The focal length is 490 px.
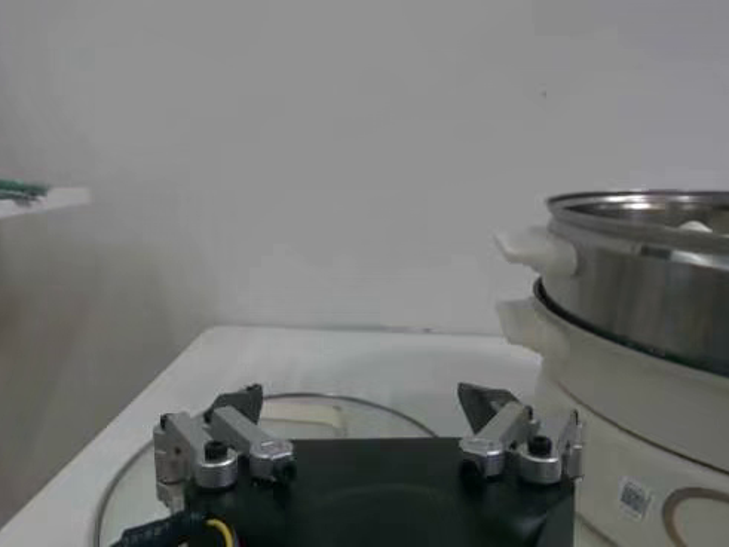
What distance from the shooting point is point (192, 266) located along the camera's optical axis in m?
0.705

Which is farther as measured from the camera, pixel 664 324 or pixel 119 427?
pixel 119 427

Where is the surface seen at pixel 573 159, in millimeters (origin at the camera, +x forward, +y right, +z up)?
(642, 268, 146)

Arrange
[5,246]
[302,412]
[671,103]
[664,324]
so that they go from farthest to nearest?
[5,246] → [671,103] → [302,412] → [664,324]

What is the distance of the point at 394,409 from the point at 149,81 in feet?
1.723

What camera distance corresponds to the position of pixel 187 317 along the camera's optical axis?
72.7 centimetres

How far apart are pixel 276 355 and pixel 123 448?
23.0 centimetres

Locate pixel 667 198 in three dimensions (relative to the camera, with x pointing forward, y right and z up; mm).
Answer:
(464, 279, 69)

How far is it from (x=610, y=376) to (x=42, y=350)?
0.808m

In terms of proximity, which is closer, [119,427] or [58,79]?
[119,427]

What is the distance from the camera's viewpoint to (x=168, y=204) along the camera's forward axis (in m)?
0.680

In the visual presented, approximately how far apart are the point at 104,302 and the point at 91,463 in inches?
14.93

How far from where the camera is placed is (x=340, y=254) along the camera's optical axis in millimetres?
690

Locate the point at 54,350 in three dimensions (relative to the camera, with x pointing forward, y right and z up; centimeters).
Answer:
(75.2, -50.0, -12.3)

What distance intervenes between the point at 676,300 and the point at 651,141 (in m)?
0.448

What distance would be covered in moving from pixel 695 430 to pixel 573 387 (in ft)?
0.255

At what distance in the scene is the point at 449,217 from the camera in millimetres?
669

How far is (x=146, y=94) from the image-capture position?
64.1 cm

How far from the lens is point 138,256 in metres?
0.704

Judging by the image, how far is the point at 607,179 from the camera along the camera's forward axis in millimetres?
647

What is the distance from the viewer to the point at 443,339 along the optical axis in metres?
0.686

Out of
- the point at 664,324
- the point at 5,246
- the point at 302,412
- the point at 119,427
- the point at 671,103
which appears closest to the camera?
the point at 664,324

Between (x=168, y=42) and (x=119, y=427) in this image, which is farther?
(x=168, y=42)
